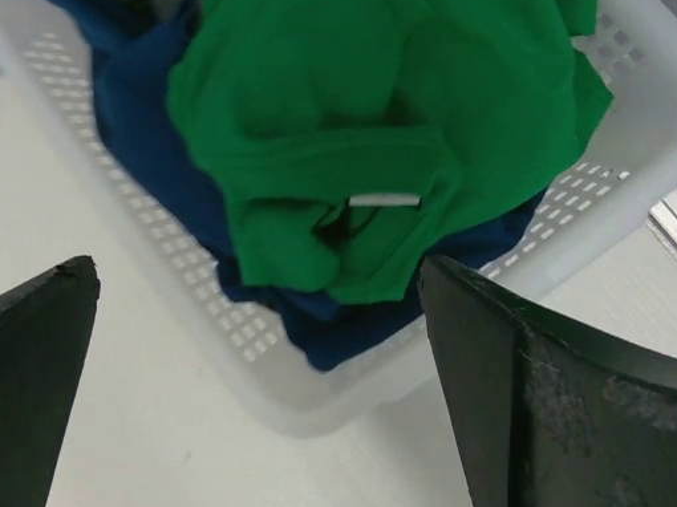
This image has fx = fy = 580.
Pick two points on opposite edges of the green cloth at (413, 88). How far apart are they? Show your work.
Real size ≈ 20.7 cm
Opposite edges: (170, 88), (605, 88)
Size in pixels = 605 − 170 = 435 px
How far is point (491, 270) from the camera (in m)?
0.276
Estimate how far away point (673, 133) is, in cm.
25.2
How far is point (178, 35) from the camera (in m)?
0.289
